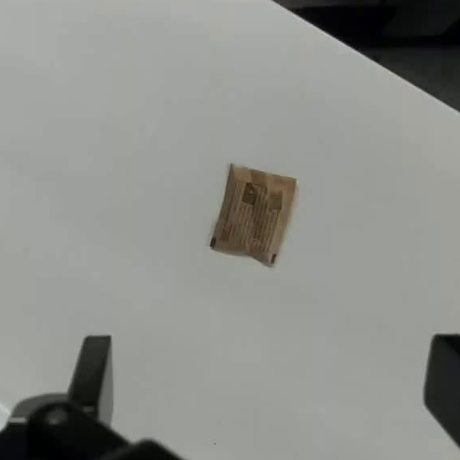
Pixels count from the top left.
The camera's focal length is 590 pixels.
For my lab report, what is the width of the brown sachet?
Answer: Around 49 mm
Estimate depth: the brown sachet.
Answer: Around 422 mm
